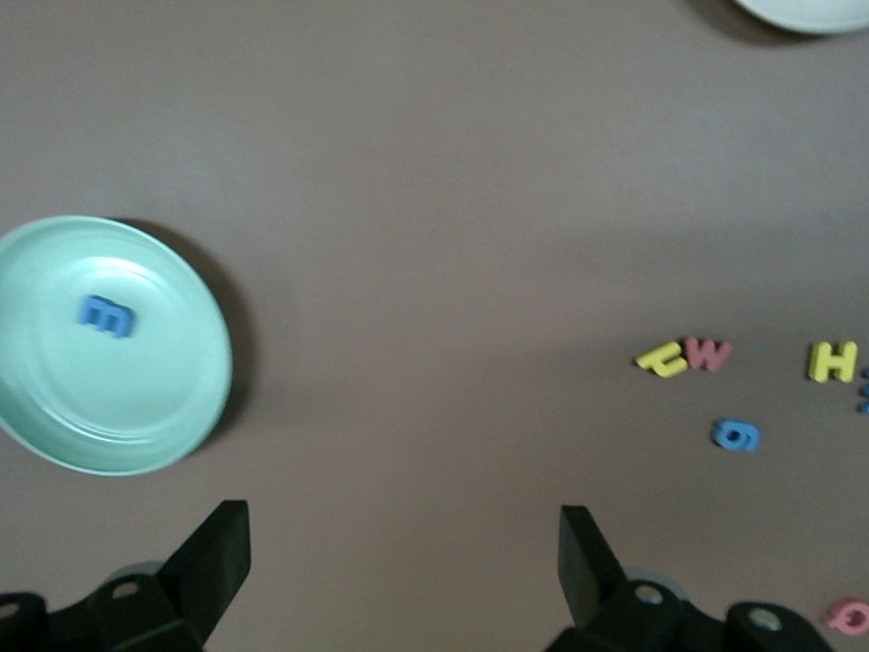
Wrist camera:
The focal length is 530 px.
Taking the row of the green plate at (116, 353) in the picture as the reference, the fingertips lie below it.
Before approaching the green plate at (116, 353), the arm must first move 0.244m left and 0.023m up.
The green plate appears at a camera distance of 0.411m.
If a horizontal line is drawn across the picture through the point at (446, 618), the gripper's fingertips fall above it.
